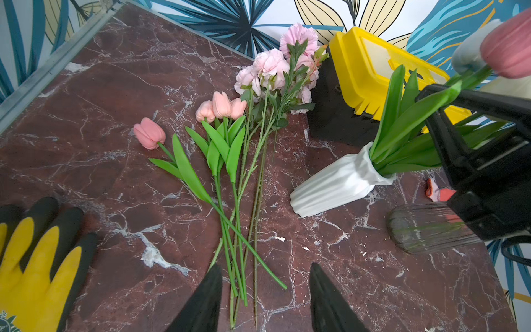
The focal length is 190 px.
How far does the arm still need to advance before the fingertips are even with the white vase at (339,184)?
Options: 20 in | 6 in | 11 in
6 in
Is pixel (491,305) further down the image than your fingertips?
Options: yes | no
yes
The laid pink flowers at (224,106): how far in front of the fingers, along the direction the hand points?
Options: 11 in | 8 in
11 in
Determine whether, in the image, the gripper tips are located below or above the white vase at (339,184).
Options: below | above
below
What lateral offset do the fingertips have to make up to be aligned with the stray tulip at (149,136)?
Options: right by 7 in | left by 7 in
left by 7 in
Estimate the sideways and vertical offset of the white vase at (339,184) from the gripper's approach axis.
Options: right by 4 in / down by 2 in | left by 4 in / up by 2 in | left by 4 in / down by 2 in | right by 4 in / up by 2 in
right by 4 in / down by 2 in
